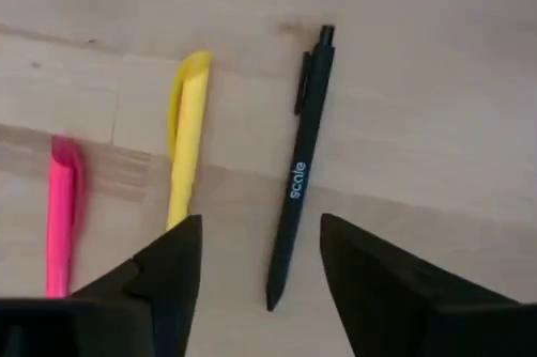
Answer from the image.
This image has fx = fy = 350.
[request] How far am I from the pink pen at (63,210), measured at the fingertips? Answer in cm.
[reply] approximately 10.7 centimeters
[request] To have my jaws aim straight at the yellow pen at (185,135), which way in my camera view: up or down?
[reply] up
[request] Depth of the black pen at (295,177) from the viewer? Answer in cm.
[reply] approximately 16.5 centimeters
[request] Tell me if the tool tip is pointed at the black pen at (295,177) with no more than 1.2 centimeters of miss.
[reply] no
